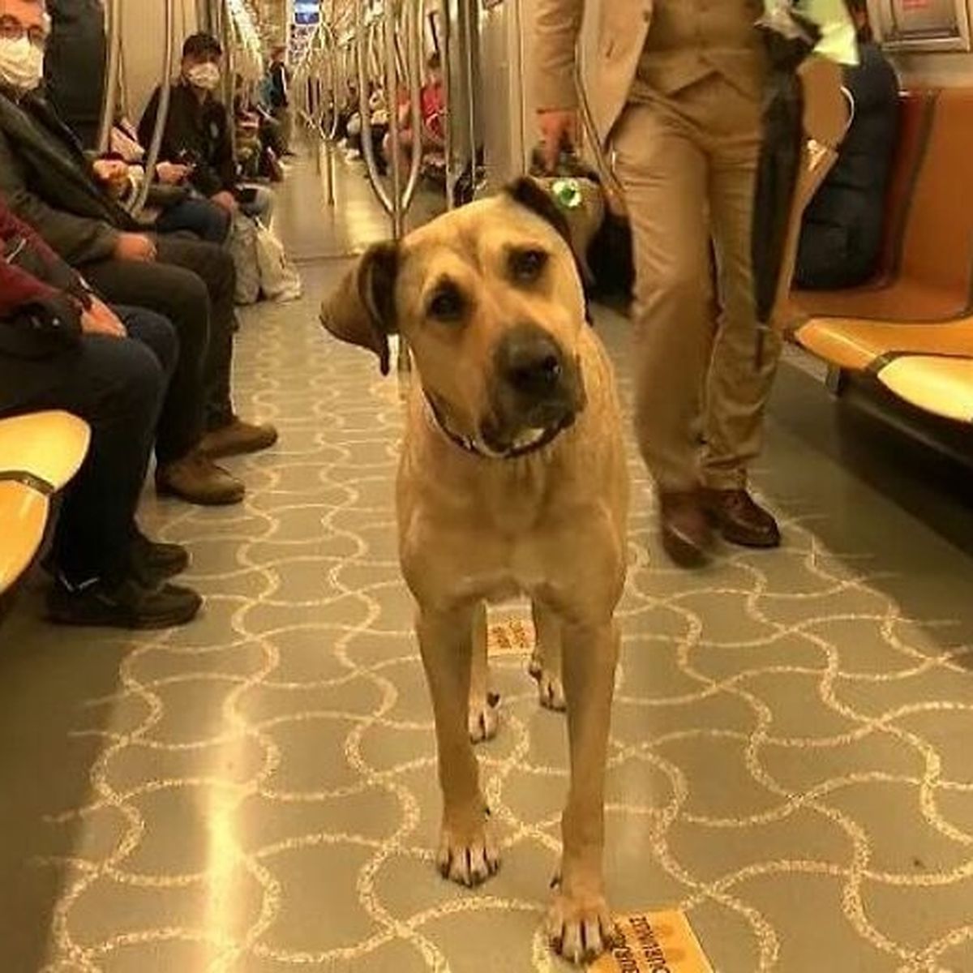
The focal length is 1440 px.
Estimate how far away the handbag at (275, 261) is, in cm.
698.0
